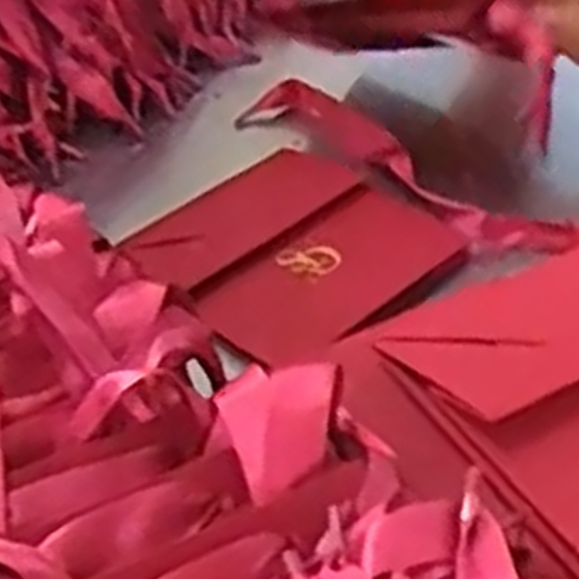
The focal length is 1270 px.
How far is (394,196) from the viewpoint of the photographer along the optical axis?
2.293ft

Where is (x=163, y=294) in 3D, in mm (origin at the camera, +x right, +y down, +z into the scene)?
(-50, 2, 504)

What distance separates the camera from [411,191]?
2.286ft

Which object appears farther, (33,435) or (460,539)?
(33,435)

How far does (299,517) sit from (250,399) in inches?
2.03

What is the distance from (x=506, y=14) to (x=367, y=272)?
6.15 inches

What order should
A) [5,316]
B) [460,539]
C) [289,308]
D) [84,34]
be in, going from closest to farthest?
[460,539], [5,316], [289,308], [84,34]

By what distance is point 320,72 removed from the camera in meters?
0.833

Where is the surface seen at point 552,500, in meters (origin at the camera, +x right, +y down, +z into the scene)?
(0.095, 0.076, 0.460)

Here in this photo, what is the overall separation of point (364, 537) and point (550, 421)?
106mm

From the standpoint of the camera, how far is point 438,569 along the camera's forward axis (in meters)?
0.384

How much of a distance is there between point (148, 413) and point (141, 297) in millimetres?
65

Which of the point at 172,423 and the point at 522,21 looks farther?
the point at 522,21

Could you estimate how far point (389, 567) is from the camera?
38.0 cm

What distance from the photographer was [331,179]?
0.704m

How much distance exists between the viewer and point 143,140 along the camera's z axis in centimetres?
78.5

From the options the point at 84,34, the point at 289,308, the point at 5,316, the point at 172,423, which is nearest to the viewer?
the point at 172,423

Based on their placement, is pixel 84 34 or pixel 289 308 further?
pixel 84 34

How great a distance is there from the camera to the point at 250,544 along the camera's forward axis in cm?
39.4

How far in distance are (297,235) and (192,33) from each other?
21.4 centimetres

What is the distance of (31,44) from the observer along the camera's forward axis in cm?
74.7

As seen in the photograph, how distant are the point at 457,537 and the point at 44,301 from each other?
6.42 inches

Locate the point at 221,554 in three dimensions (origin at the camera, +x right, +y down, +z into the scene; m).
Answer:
(-0.021, 0.081, 0.391)
